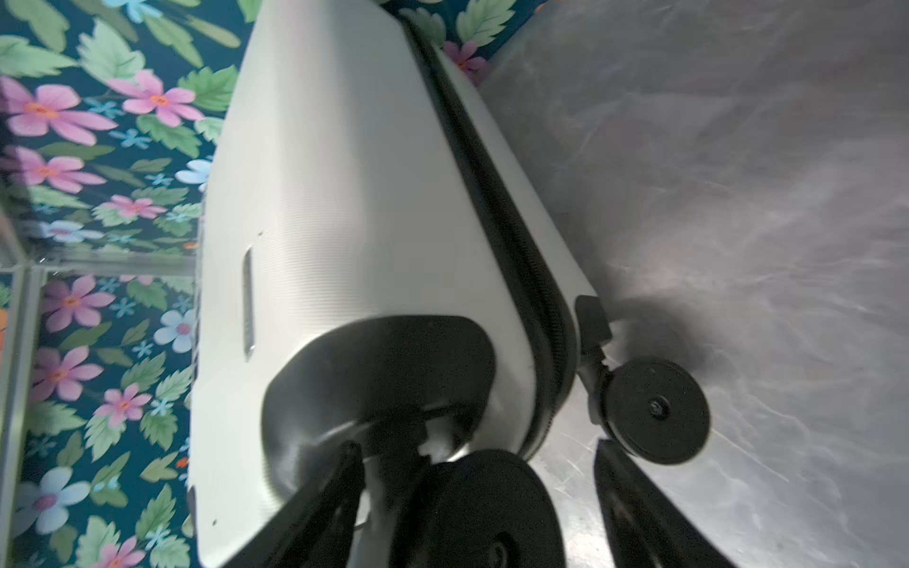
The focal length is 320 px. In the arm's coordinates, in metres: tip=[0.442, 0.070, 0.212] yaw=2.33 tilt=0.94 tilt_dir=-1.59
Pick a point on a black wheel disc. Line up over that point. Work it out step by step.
Black wheel disc: at (658, 412)
Spot straight below the gripper: (623, 388)
Offset right in the picture ≈ 0.014 m
Offset up in the picture ≈ -0.012 m
Picture right, in the arm's axes = (cos(yaw), sin(yaw)) = (cos(2.33), sin(2.33)) = (-0.688, 0.725)
Picture up, in the arm's axes = (-sin(yaw), cos(yaw)) = (-0.725, -0.688)
Move = offset right × picture right + offset up × picture up = 0.014 × (-0.688, 0.725) + (-0.012) × (-0.725, -0.688) = (-0.001, 0.018) m
New position = tip + move = (0.442, 0.070) + (-0.001, 0.018) = (0.441, 0.088) m
Distance to move = √((-0.001)² + 0.018²) = 0.018 m
Lined up to begin with (within 0.02 m)? 0.018 < 0.02, so yes
